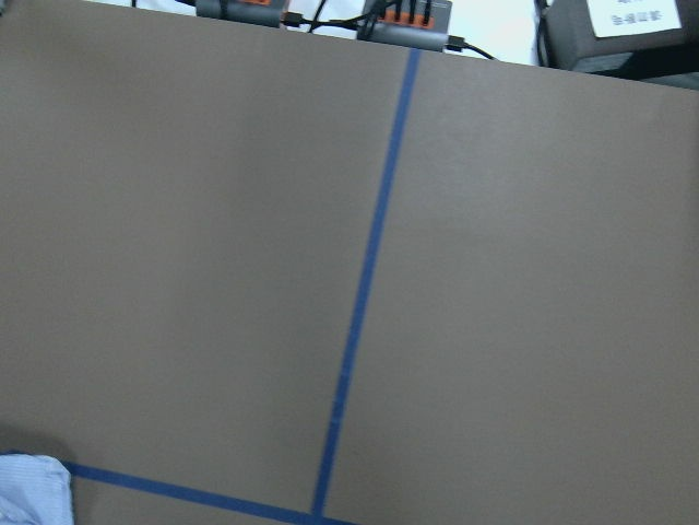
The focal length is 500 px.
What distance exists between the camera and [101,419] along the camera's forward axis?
40.5cm

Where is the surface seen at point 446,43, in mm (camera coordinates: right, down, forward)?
(91, -209, 485)

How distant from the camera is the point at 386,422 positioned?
0.400m

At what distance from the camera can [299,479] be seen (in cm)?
39.7

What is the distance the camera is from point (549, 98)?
1.417 ft

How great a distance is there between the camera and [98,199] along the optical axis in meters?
0.433

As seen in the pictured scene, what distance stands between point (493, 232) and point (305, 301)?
0.166 m

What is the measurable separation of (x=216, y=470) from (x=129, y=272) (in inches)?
6.94

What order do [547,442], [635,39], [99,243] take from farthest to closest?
[635,39]
[99,243]
[547,442]

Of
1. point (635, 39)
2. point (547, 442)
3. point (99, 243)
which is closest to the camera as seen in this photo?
point (547, 442)

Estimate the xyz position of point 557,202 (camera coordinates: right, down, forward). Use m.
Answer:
(0.172, -0.048, 0.420)

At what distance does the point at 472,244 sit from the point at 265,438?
22.9 cm

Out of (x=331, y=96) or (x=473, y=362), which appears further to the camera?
(x=331, y=96)

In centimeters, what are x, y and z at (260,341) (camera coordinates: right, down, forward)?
(-7.4, 6.6, 41.2)

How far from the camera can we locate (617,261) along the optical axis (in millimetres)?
411

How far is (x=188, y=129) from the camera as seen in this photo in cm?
44.1

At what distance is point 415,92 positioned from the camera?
17.26 inches

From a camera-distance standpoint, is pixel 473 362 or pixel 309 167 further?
pixel 309 167

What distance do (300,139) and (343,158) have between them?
0.134 feet

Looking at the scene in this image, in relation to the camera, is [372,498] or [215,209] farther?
[215,209]

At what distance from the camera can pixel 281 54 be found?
1.469 feet

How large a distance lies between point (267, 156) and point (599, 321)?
305 mm

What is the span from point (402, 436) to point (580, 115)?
0.306 meters
